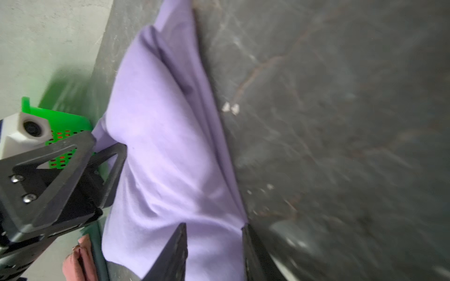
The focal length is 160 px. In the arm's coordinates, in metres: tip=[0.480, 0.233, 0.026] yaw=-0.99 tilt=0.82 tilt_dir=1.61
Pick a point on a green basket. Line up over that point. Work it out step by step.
Green basket: pixel (68, 124)
Spot straight below the gripper: (219, 225)
Offset right in the image ≈ -0.368 m
Offset up in the image ≈ 0.064 m
Image right, in the arm's axes = (cos(yaw), sin(yaw)) = (cos(-0.99), sin(-0.99)) = (0.549, -0.836)
Image up, in the arm's axes = (-sin(yaw), cos(yaw)) = (0.836, 0.549)
Move = offset right × image right + offset up × image up = -0.368 × (0.549, -0.836) + 0.064 × (0.836, 0.549) = (-0.149, 0.343) m
Goal = tip + move = (0.480, 0.233) + (-0.149, 0.343) = (0.331, 0.576) m
Distance to move = √((-0.149)² + 0.343²) = 0.374 m
Lined up already (within 0.02 m)? 0.374 ≥ 0.02, so no
